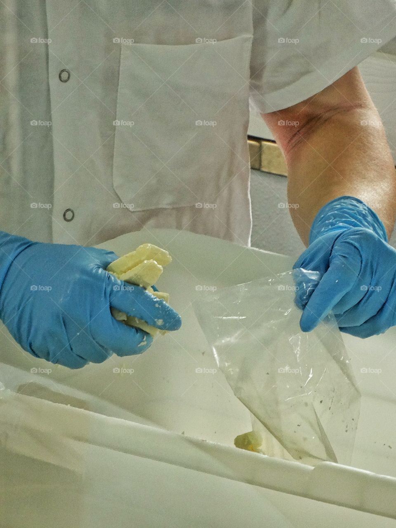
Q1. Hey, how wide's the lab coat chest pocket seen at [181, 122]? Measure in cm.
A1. 13.2

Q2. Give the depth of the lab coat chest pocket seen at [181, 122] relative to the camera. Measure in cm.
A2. 78.6

